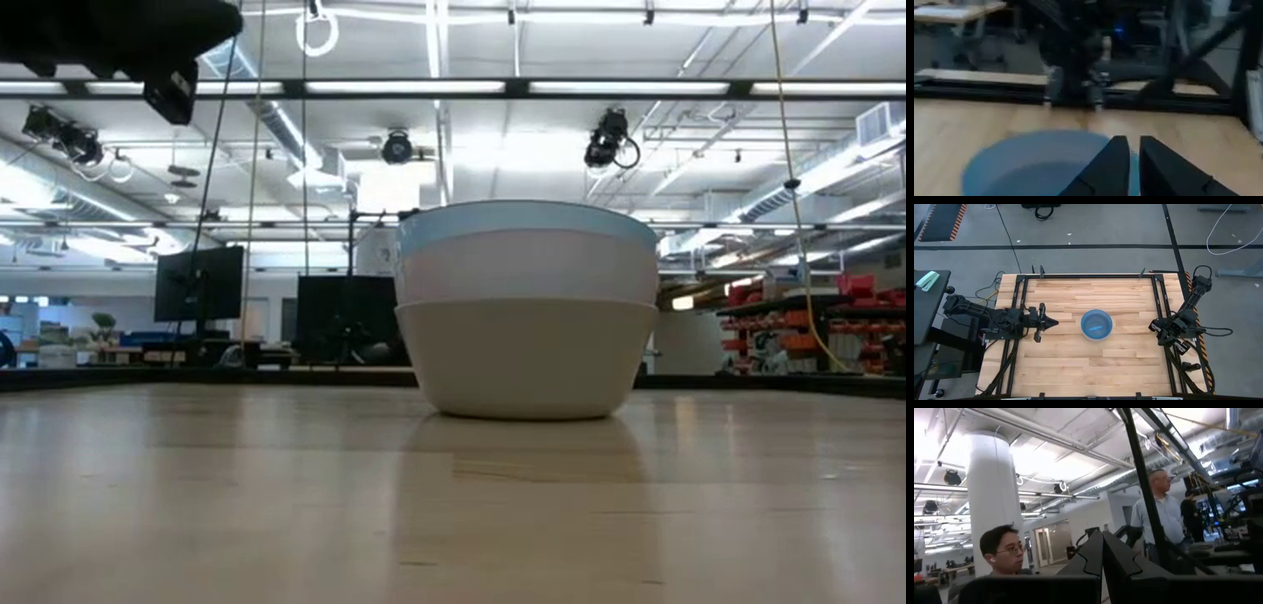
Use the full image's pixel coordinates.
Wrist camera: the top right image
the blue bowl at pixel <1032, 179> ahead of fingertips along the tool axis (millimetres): 233
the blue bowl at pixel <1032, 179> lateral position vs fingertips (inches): left 4
